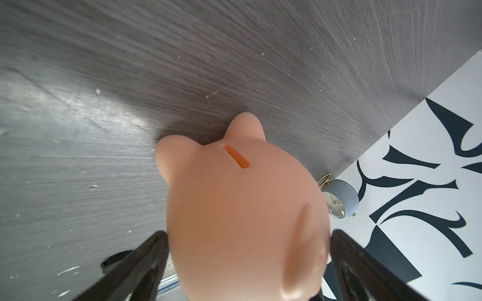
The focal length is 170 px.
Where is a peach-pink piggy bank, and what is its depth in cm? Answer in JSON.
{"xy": [248, 222], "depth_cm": 7.6}
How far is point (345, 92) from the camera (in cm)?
20.0
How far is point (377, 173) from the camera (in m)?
0.538
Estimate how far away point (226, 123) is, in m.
0.137
